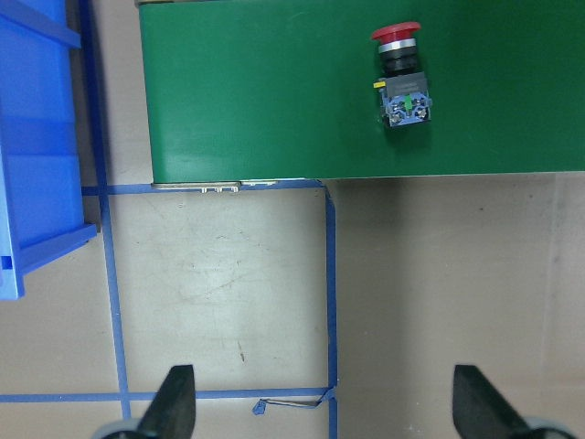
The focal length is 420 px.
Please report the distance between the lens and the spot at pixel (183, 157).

About 0.374m.

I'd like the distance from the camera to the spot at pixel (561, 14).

About 0.354m.

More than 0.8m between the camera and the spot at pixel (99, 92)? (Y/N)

N.

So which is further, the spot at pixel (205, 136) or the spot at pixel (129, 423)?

The spot at pixel (129, 423).

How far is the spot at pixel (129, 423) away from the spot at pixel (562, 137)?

About 0.541m.

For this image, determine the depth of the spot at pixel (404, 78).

About 0.341m.

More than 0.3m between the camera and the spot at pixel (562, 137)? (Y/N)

Y.

